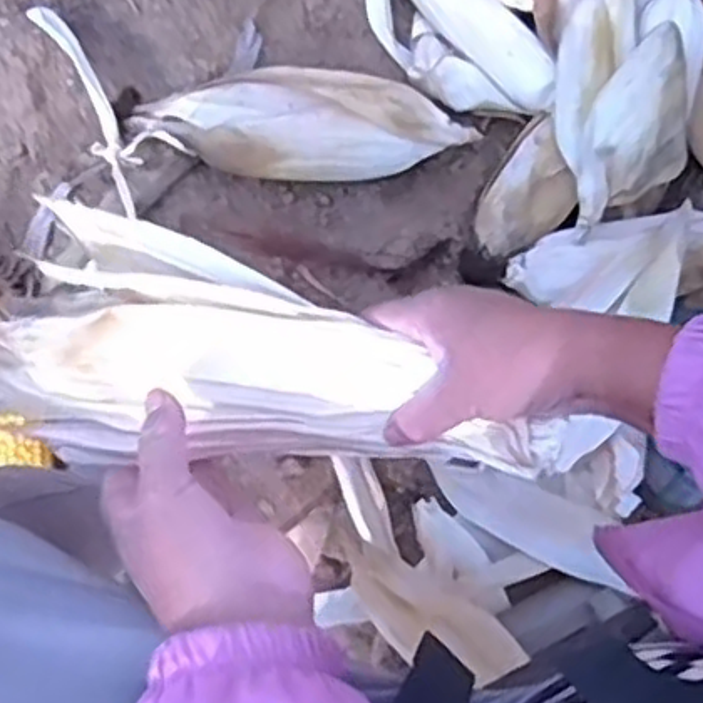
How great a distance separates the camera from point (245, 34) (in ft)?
2.974

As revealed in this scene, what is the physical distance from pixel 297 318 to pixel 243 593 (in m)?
0.141

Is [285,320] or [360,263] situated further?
[360,263]

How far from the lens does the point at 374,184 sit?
0.881 metres

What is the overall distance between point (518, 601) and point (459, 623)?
0.066 meters

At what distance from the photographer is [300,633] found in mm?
386

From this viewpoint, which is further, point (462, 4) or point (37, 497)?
point (462, 4)

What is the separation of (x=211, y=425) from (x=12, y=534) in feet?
0.345

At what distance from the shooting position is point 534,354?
0.431 metres

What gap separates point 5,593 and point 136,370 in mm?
121

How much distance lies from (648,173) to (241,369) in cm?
46.0

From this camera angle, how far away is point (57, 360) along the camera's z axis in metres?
0.463

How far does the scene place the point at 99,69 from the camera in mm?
871

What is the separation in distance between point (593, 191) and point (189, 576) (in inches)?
22.04

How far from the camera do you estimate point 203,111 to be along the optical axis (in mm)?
819

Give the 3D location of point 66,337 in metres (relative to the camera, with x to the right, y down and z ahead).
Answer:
(-0.134, -0.007, 0.459)

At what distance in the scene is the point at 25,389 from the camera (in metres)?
0.479

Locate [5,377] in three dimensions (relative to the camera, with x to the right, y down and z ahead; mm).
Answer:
(-169, 12, 481)

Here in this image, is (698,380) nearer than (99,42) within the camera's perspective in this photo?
Yes

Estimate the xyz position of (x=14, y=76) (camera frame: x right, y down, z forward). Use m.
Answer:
(-0.301, -0.247, 0.857)

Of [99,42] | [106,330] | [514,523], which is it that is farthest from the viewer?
[99,42]

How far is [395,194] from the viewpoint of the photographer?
888 millimetres

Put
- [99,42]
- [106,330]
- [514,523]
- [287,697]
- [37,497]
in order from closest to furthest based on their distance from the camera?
1. [287,697]
2. [106,330]
3. [37,497]
4. [514,523]
5. [99,42]
